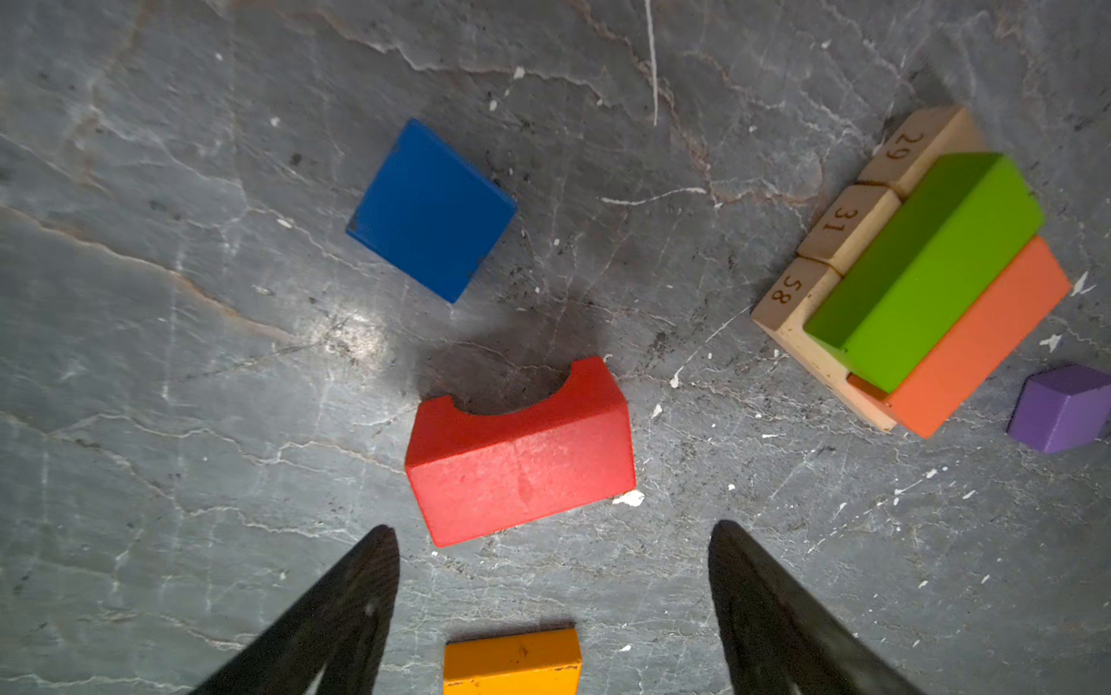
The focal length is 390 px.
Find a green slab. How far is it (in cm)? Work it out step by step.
Pixel: (966, 220)
Opposite edges: (886, 226), (972, 303)
Apparent size = √((972 − 886)² + (303 − 226)²) = 115 px
True size ≈ 3.3 cm
Distance from the camera = focal length × true size ÷ apparent size = 390 × 3.3 ÷ 115 = 11.2 cm
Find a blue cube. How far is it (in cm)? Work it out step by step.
Pixel: (434, 215)
Opposite edges: (395, 266), (466, 161)
Apparent size = √((466 − 395)² + (266 − 161)²) = 127 px
True size ≈ 2.9 cm
Distance from the camera = focal length × true size ÷ apparent size = 390 × 2.9 ÷ 127 = 8.9 cm
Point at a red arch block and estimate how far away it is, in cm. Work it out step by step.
Pixel: (499, 471)
Opposite edges: (410, 480), (629, 420)
Apparent size = √((629 − 410)² + (480 − 420)²) = 227 px
True size ≈ 6.0 cm
Distance from the camera = focal length × true size ÷ apparent size = 390 × 6.0 ÷ 227 = 10.3 cm
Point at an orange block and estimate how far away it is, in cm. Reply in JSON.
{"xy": [935, 384], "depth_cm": 12.4}
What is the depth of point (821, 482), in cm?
17.6
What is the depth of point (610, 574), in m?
0.17
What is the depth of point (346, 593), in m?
0.07
